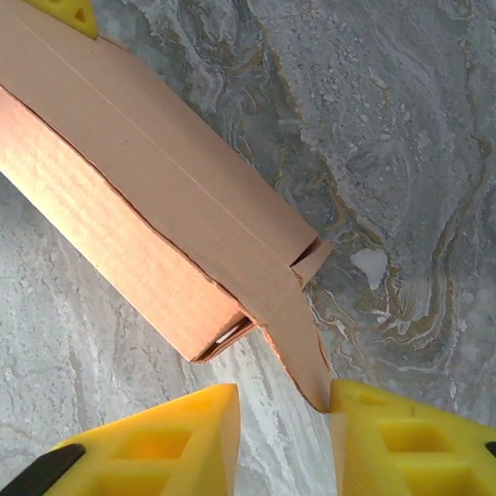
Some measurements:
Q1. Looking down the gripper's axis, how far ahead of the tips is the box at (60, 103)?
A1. 4.7 centimeters.

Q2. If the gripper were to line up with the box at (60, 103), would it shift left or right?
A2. Left.

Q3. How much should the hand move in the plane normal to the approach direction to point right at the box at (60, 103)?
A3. 6.1 centimeters left / 6.1 centimeters up.

